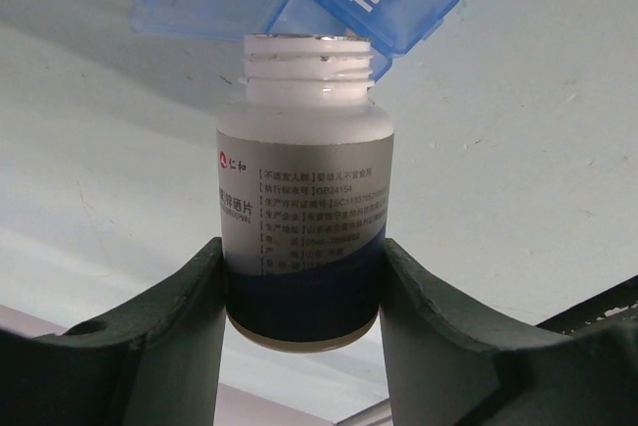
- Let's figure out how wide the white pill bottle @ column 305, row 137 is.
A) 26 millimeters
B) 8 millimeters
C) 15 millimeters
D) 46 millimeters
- D
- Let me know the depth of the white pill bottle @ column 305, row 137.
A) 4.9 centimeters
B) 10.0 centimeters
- B
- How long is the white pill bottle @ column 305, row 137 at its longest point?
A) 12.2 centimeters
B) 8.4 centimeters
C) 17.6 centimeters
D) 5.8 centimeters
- B
